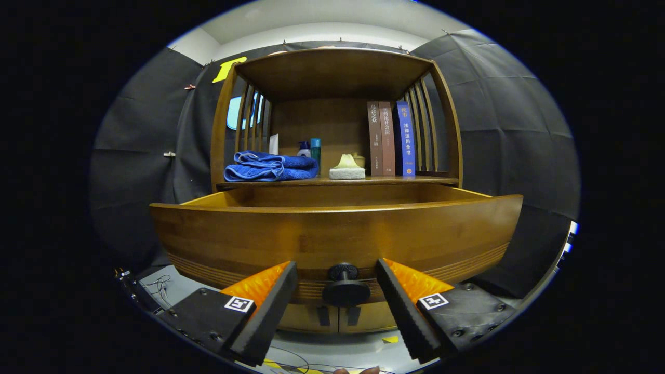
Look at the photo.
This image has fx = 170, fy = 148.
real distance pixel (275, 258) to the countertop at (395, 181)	0.255 m
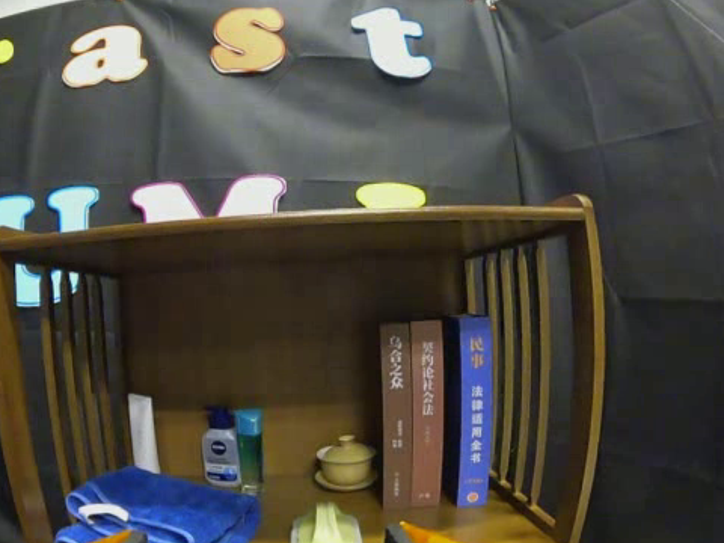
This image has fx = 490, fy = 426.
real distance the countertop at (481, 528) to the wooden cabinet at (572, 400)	0.207 m
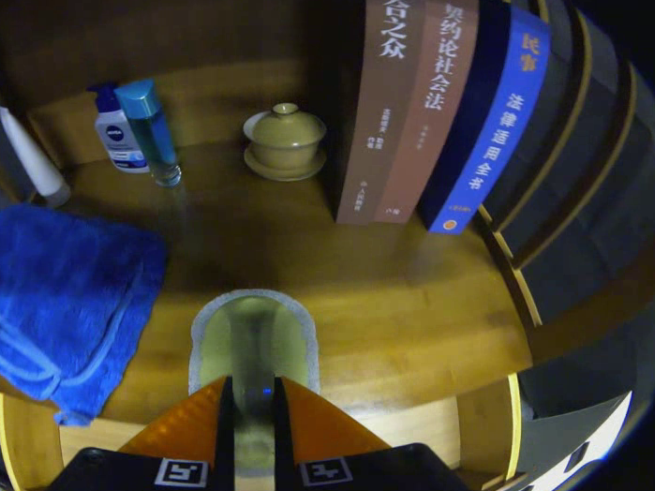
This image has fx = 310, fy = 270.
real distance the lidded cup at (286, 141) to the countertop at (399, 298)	0.189 m
